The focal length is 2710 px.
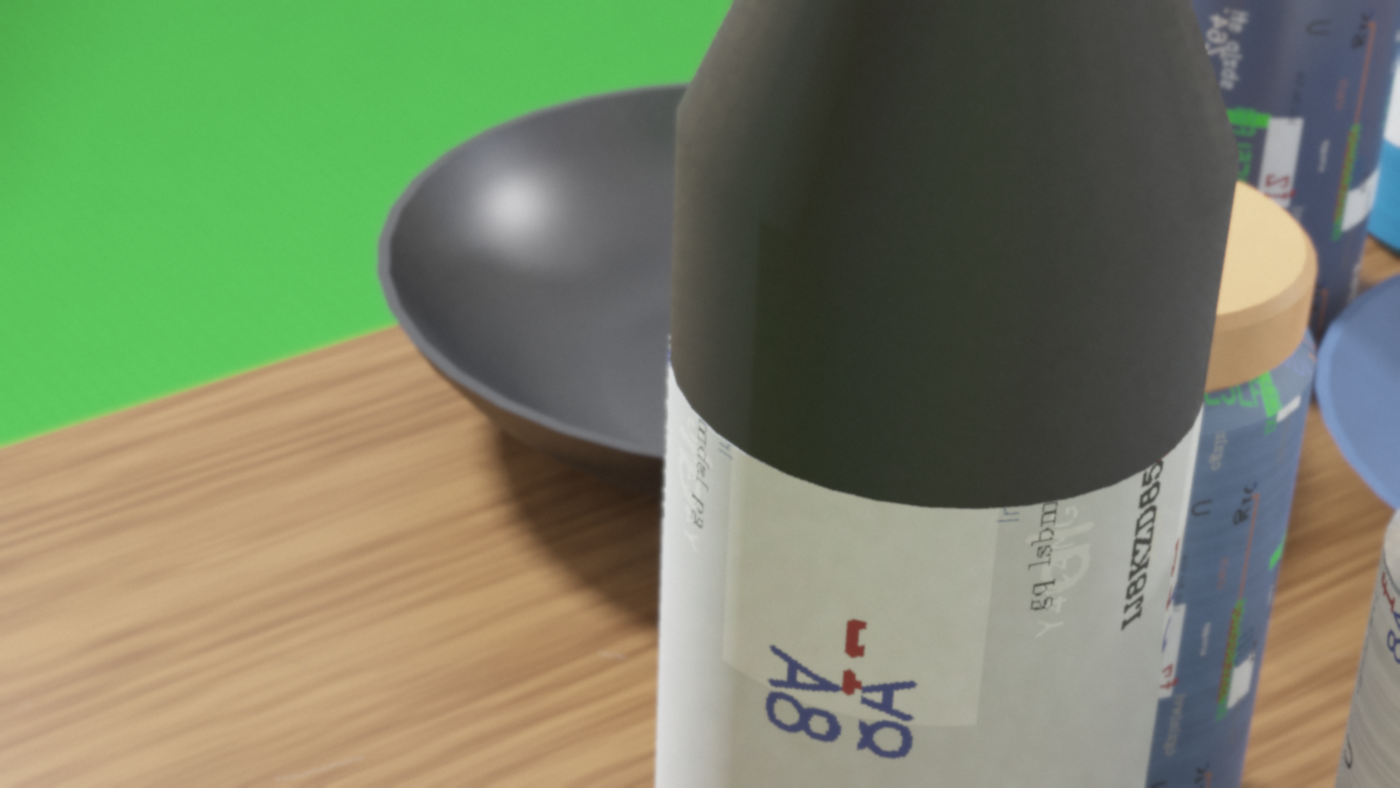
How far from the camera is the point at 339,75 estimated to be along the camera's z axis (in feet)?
8.662

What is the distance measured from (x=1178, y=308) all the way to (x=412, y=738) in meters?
0.240

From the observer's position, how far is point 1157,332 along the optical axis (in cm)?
35.0

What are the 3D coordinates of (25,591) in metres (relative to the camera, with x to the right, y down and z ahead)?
(-0.145, 0.042, 0.581)

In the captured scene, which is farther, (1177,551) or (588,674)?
(588,674)

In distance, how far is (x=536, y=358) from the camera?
65.4 centimetres

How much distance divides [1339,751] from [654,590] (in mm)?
148

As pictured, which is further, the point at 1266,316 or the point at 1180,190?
the point at 1266,316

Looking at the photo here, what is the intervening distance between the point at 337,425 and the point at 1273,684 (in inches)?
8.84

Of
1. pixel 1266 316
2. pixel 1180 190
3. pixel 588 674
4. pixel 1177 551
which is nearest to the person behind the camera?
pixel 1180 190

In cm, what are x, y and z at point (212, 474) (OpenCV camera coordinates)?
(-11.2, 1.8, 62.0)

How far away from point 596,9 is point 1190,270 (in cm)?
247.6

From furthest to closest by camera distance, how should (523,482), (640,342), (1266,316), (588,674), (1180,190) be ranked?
(640,342) → (523,482) → (588,674) → (1266,316) → (1180,190)

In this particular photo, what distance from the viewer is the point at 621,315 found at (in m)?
0.678

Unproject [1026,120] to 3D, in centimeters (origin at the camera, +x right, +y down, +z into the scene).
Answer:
(4.0, -3.3, 33.1)

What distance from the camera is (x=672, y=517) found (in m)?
0.388

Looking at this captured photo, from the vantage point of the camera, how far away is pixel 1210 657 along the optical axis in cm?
47.2

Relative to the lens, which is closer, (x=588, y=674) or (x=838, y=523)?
(x=838, y=523)

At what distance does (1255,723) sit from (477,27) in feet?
7.407

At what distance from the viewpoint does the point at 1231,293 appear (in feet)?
1.452

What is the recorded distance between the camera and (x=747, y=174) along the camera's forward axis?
0.345 metres

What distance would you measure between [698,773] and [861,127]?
112 millimetres

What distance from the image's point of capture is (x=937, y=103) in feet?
1.087
